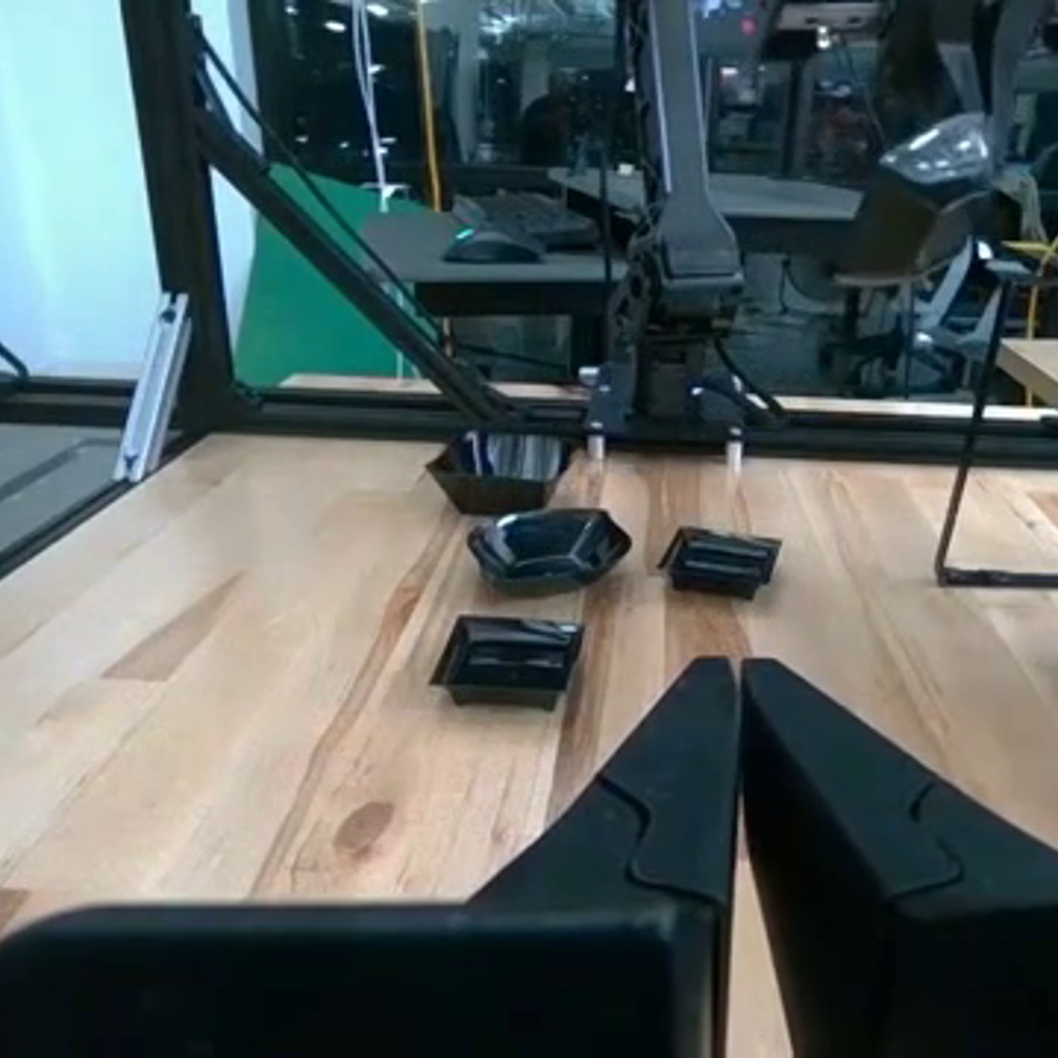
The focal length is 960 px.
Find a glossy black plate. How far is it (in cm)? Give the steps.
Pixel: (551, 553)
Edge pixels: (471, 551), (627, 551)
Size in the image = 627 - 471 = 156 px
Real size ≈ 8.5 cm
Depth = focal length × real size / size in the image = 960 × 8.5 / 156 = 52.3 cm
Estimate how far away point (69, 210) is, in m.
2.87
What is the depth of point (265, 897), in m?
0.31
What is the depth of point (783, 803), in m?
0.08
